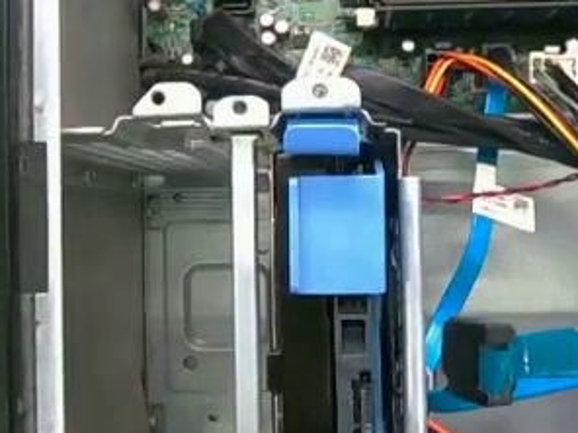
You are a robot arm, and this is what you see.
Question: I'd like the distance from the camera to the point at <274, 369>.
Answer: 17.8 cm

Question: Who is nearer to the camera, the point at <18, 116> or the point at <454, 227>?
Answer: the point at <18, 116>

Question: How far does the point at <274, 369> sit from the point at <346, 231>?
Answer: 3.6 cm

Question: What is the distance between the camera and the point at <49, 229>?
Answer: 16.7 cm

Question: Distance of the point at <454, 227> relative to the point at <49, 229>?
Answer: 19.8 cm

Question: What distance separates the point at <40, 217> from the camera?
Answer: 16.6 cm

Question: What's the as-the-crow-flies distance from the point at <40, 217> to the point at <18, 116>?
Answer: 2.2 cm

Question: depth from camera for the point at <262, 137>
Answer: 18.0 cm

